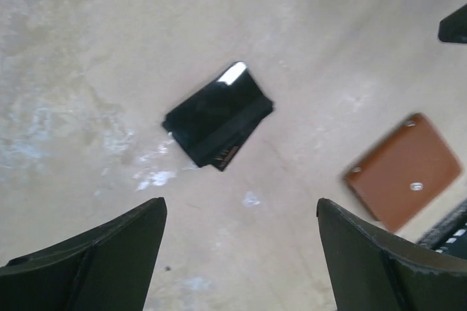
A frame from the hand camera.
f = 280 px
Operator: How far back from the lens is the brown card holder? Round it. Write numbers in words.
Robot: twenty-eight centimetres
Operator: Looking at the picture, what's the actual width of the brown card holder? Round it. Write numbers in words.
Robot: eleven centimetres
